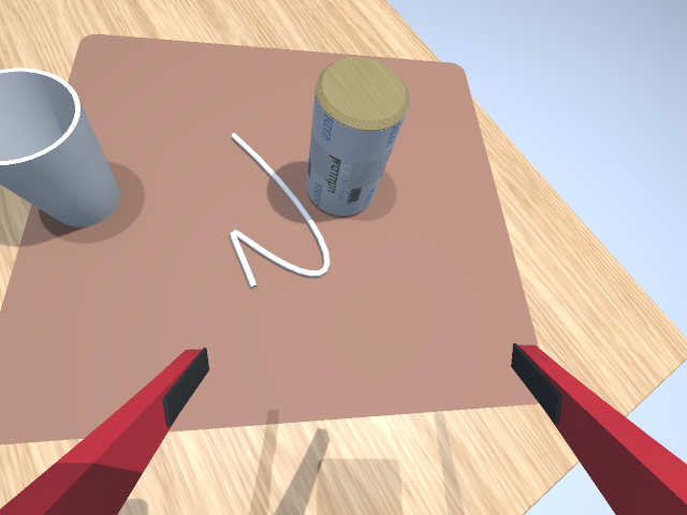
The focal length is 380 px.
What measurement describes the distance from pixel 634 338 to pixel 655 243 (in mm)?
1149

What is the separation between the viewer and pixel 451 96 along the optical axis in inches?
17.32

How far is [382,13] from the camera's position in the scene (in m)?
0.482

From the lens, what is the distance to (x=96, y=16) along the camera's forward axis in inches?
16.11

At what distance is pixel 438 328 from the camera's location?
1.061 ft

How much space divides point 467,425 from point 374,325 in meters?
0.106

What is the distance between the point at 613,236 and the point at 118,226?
1.377 meters

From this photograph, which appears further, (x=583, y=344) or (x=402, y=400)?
(x=583, y=344)

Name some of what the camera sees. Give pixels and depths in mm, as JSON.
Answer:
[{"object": "can", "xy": [353, 132], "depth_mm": 249}, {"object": "cup", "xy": [62, 167], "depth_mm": 245}]

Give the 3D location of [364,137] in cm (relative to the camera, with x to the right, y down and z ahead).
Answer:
(1.4, -8.1, 25.3)

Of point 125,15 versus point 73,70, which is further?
point 125,15

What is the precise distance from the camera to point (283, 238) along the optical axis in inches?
13.24

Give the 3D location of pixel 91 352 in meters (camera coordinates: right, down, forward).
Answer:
(-0.186, 0.070, 0.277)

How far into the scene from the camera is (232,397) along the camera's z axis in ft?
0.915

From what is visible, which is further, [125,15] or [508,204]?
[125,15]

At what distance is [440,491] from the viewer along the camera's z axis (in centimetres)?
27.4

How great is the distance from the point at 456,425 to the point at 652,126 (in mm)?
1715

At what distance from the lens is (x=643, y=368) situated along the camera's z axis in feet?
1.105
